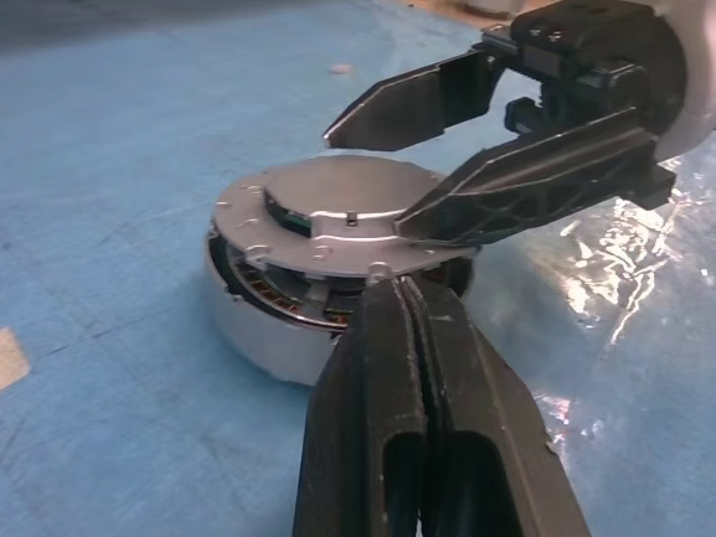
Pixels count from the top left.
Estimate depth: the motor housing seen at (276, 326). Approximately 138 mm.
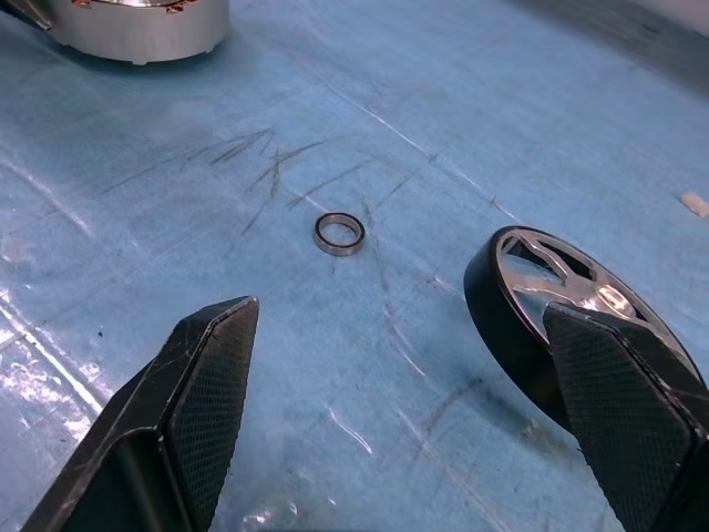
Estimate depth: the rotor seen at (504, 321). Approximately 127 mm.
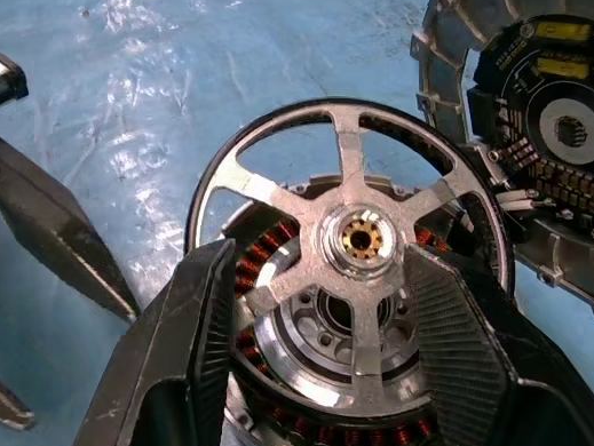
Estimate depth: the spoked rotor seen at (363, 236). Approximately 106 mm.
